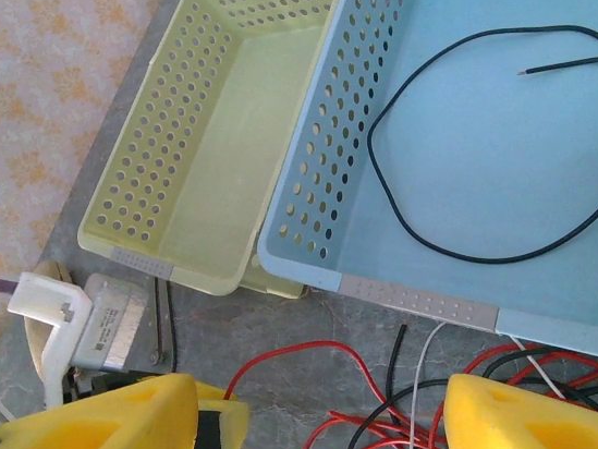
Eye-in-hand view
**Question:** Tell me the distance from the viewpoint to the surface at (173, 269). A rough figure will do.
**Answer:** 0.30 metres.

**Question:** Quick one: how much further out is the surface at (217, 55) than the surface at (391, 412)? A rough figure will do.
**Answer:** 0.21 metres.

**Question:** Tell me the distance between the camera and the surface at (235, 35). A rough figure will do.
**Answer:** 0.49 metres.

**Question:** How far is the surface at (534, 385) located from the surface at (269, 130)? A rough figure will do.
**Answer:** 0.31 metres.

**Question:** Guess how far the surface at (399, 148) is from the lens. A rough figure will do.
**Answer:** 0.33 metres.

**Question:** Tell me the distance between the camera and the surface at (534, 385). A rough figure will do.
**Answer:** 0.23 metres.

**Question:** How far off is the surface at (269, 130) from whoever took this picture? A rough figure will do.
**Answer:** 0.42 metres.

